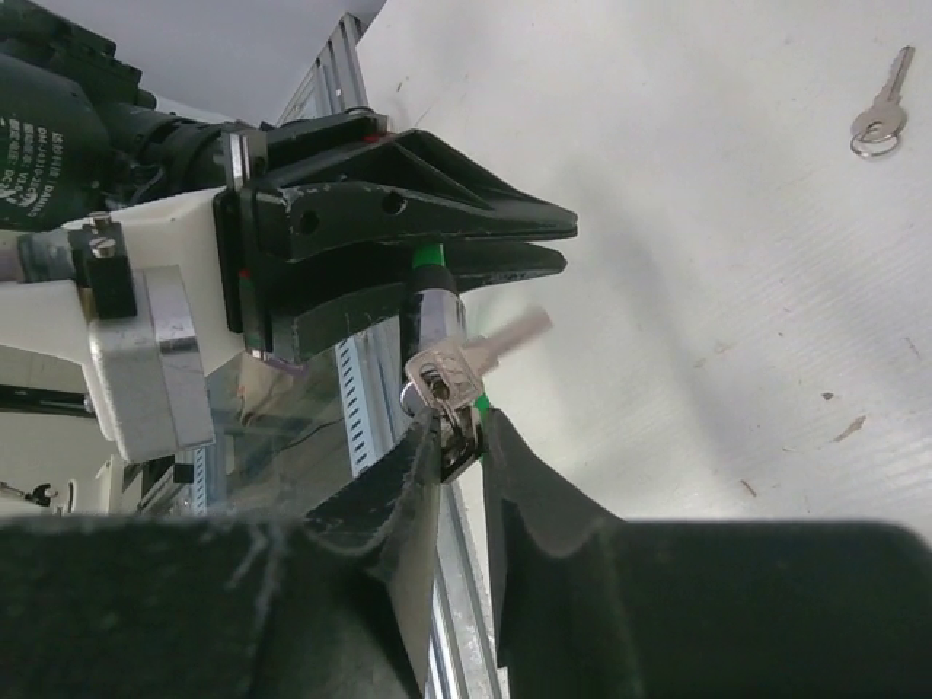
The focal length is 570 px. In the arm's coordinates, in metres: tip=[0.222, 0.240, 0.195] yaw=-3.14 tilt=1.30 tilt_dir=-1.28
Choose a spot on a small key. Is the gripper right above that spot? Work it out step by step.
Small key: pixel (881, 123)
Spot straight below the gripper: (730, 469)
Offset right in the image: about 0.087 m
Offset up in the image: about 0.147 m
Image right, in the arm's axes = (cos(yaw), sin(yaw)) = (cos(-3.14), sin(-3.14)) = (-1.000, -0.002)
Image up, in the arm's axes = (-sin(yaw), cos(yaw)) = (0.002, -1.000)
Move = offset right * image right + offset up * image up = 0.087 * (-1.000, -0.002) + 0.147 * (0.002, -1.000) = (-0.087, -0.147) m
New position = tip + move = (0.222, 0.240) + (-0.087, -0.147) = (0.135, 0.093) m
Length of the move = sqrt((-0.087)^2 + (-0.147)^2) = 0.171 m
Lined up (within 0.02 m)? 0.171 >= 0.02, so no
